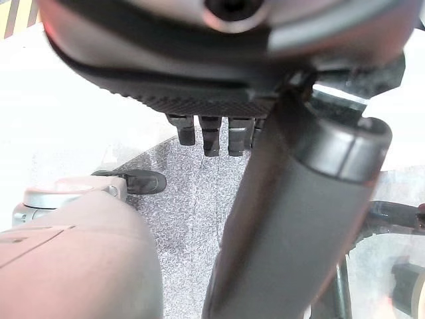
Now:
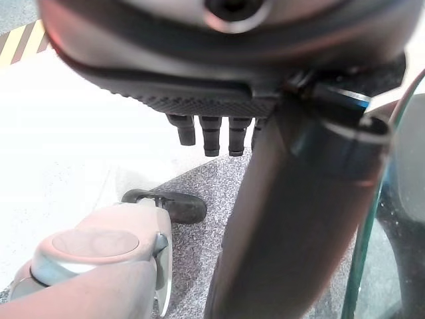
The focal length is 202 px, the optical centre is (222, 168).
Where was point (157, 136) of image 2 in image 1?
[112, 121]
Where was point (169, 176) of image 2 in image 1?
[129, 156]
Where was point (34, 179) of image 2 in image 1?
[2, 170]
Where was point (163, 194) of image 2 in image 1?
[126, 172]
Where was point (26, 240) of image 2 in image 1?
[6, 225]
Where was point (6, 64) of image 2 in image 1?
out of view
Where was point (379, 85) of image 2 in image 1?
on the gripper
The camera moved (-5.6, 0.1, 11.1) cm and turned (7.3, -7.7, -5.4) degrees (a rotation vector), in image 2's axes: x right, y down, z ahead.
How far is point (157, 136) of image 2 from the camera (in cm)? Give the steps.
In image 1: (112, 121)
Lens distortion: small
Without the rotation = (112, 121) rotated by (-7.3, 7.7, 5.4) degrees = (150, 141)
Parallax in x = 150 − 157 = -7 px, too small to triangulate
Depth ≈ 53.9 cm
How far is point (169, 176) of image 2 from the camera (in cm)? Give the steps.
In image 1: (129, 156)
Lens distortion: small
Without the rotation = (129, 156) rotated by (-7.3, 7.7, 5.4) degrees = (161, 175)
Parallax in x = 161 − 169 = -8 px, too small to triangulate
Depth ≈ 53.7 cm
